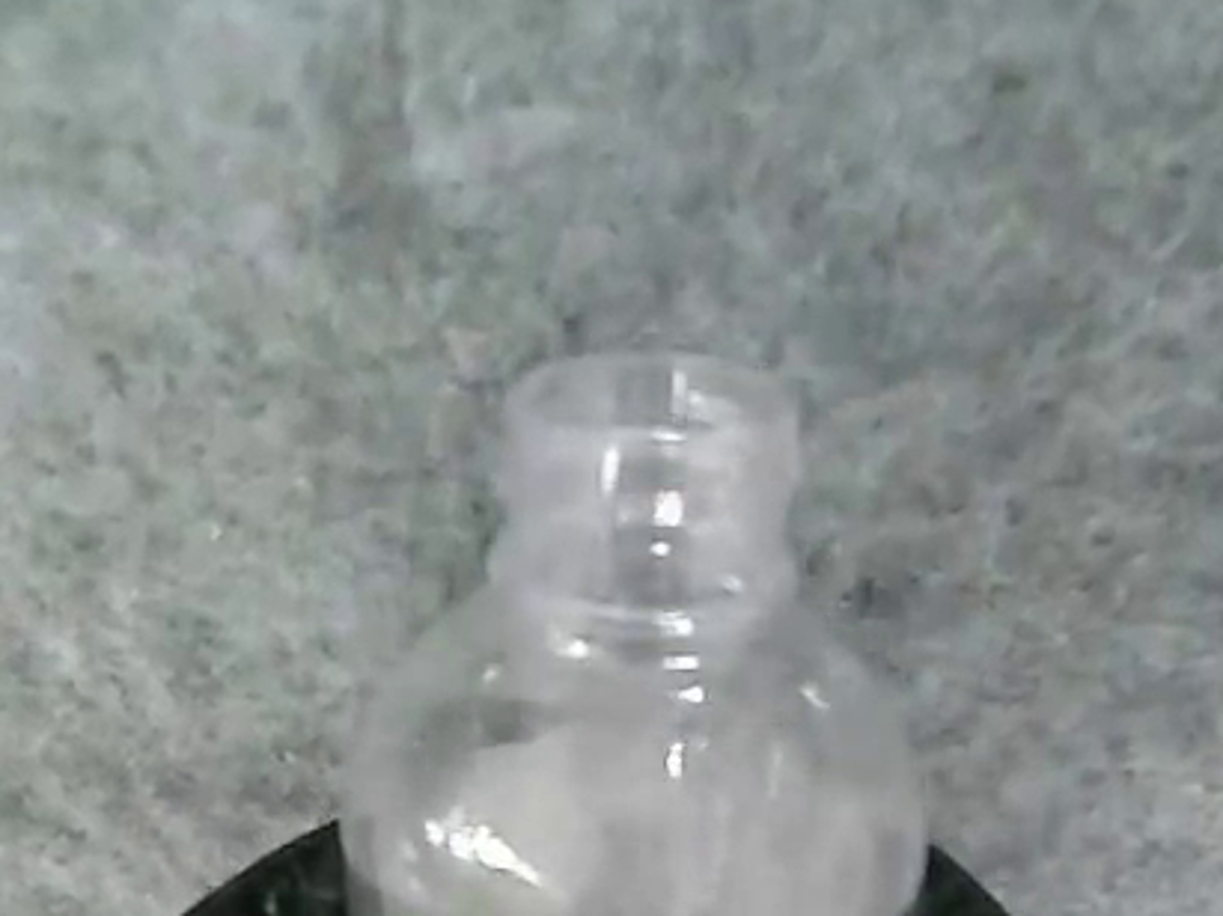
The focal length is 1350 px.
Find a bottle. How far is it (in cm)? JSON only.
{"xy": [638, 843], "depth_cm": 11.6}
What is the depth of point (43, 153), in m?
0.100
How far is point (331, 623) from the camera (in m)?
0.117
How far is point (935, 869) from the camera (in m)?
0.118
